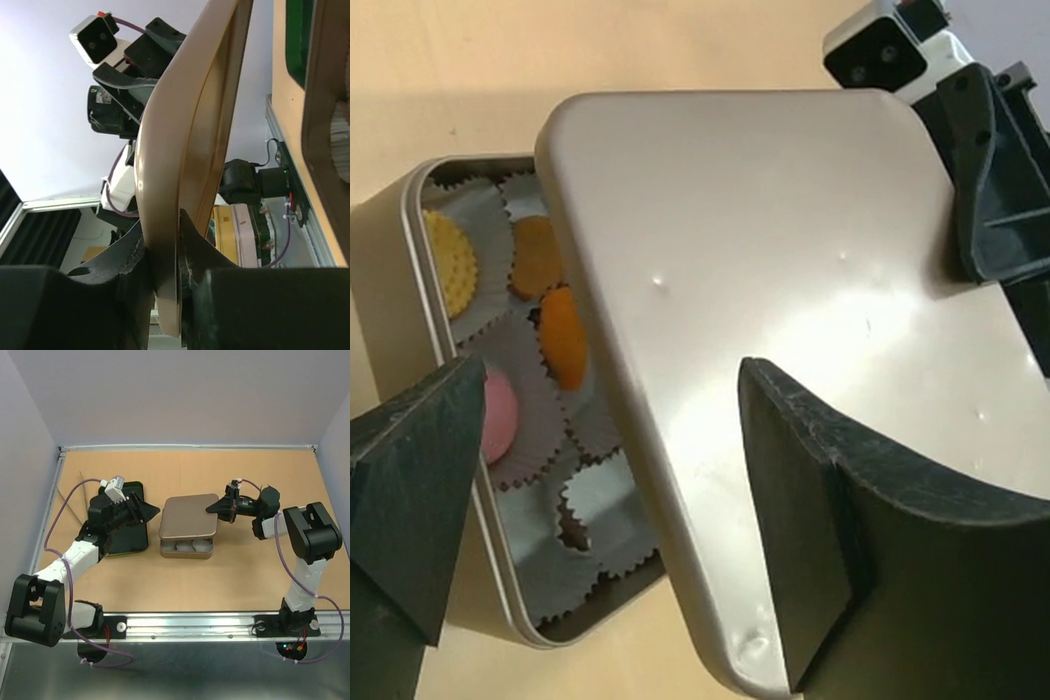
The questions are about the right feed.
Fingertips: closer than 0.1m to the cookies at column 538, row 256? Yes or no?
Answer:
no
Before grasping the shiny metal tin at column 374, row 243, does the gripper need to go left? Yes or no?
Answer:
yes
